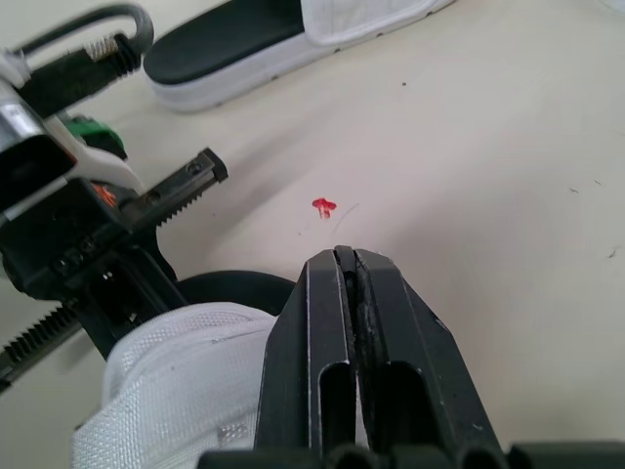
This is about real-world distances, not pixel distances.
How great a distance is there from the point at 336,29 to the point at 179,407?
0.844 ft

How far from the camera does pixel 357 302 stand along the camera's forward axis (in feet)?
0.270

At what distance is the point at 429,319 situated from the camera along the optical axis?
0.070m

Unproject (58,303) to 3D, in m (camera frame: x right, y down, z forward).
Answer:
(-0.134, 0.035, 0.198)

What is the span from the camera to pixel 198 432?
9.1cm

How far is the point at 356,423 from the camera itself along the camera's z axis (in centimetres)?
6.8

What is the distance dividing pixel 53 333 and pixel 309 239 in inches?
4.56

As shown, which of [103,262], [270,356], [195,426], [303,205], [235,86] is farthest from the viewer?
[235,86]

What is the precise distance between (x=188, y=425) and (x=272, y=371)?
0.044m

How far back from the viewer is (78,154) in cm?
13.2

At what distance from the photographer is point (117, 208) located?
5.58 inches

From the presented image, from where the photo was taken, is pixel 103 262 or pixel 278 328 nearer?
pixel 278 328

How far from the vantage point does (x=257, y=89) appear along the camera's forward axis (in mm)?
270

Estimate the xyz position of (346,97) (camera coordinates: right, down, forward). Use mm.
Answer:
(21, -90, 246)

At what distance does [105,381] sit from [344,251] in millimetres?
84

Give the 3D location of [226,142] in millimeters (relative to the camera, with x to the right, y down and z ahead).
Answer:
(-57, -61, 247)

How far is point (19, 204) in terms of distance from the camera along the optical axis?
12.6 cm

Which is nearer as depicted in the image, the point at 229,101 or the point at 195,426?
the point at 195,426

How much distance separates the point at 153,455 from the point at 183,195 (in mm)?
91

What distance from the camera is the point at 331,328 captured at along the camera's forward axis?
0.217ft

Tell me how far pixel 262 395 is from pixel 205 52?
265mm

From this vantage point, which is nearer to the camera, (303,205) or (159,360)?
(159,360)

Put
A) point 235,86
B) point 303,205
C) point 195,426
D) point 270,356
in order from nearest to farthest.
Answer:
point 270,356 < point 195,426 < point 303,205 < point 235,86
